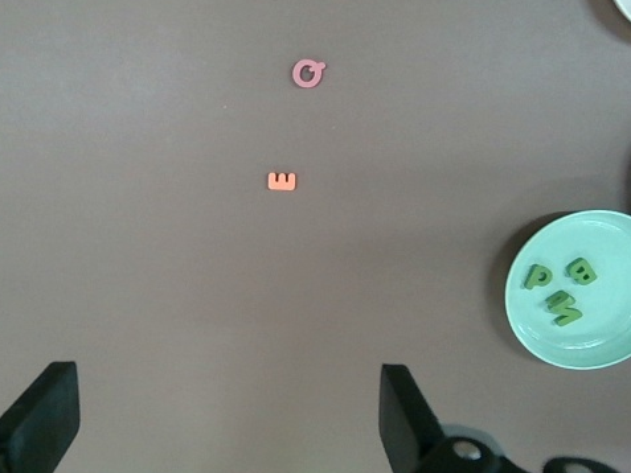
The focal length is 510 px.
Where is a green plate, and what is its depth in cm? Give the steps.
Position in the image: (625, 303)
Edge pixels: (590, 210), (590, 367)
Span in pixels = 367 - 210 = 157 px
Actual span: about 19.6 cm
Depth = focal length * actual span / span in pixels = 510 * 19.6 / 157 = 63.7 cm
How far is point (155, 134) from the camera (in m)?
0.62
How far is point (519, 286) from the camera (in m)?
0.62
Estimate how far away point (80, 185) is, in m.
0.63
